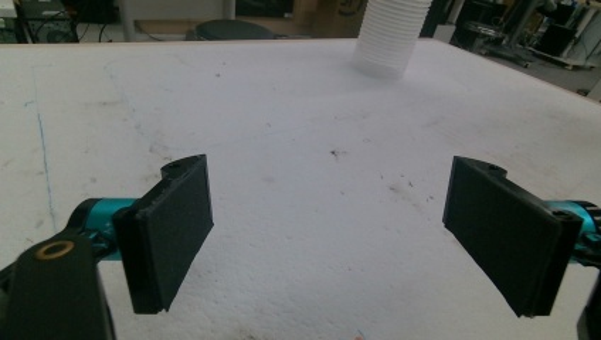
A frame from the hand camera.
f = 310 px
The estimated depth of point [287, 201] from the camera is 0.181m.
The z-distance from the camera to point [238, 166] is 0.200m.
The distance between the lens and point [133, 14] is 1.443m.
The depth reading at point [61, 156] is 0.179m.
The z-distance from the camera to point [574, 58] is 3.569m.
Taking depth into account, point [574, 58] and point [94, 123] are 4.906m apart.
